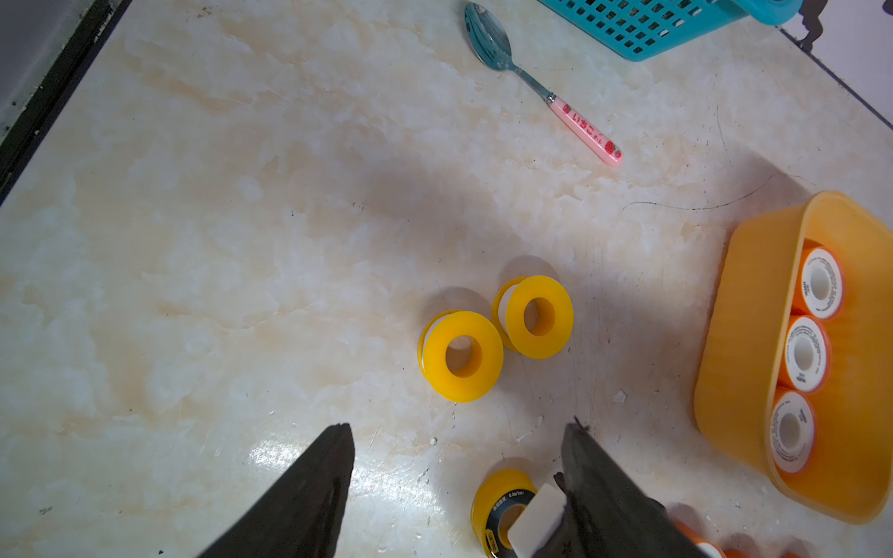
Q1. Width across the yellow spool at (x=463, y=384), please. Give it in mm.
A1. 56 millimetres.

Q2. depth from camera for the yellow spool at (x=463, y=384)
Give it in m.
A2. 0.210 metres.

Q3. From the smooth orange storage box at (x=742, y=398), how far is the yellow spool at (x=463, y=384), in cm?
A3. 22.7 centimetres.

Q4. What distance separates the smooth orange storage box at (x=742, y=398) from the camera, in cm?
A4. 24.7 centimetres.

